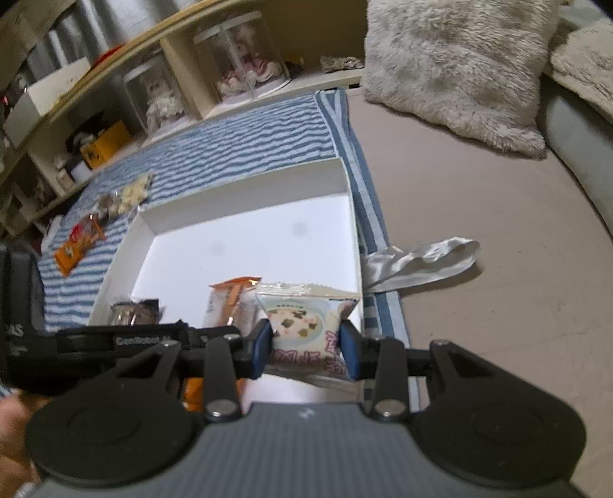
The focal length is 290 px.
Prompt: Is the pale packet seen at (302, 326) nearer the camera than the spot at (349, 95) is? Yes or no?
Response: yes

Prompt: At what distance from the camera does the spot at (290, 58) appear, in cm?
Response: 65.9 centimetres

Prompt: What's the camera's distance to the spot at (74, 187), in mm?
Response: 753 millimetres

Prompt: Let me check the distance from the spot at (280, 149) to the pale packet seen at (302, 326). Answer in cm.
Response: 37.1 centimetres

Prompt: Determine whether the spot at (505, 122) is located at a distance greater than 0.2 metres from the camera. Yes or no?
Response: yes

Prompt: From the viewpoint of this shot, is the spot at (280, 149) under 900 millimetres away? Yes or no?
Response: yes

